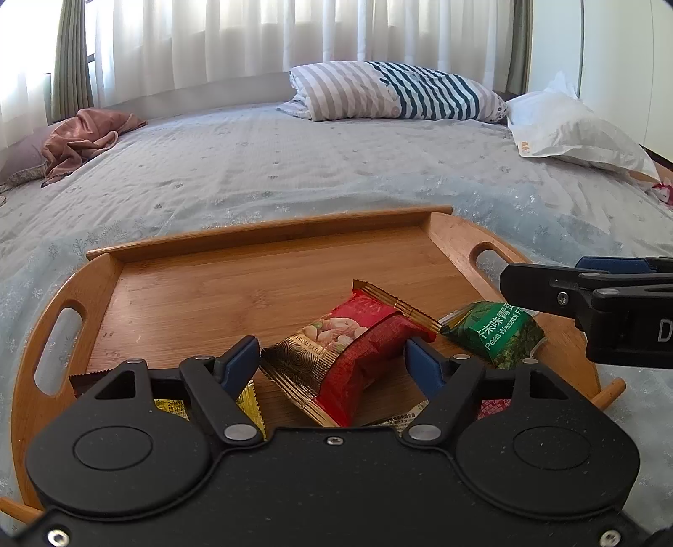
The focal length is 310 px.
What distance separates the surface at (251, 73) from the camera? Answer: It's about 1.206 metres away.
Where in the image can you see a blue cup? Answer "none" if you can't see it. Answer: none
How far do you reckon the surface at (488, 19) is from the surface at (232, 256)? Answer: 1.842 metres or so.
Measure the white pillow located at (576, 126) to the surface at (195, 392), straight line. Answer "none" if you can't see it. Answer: Just about 1.005 metres.
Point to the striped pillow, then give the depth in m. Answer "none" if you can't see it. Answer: (390, 90), 0.954 metres
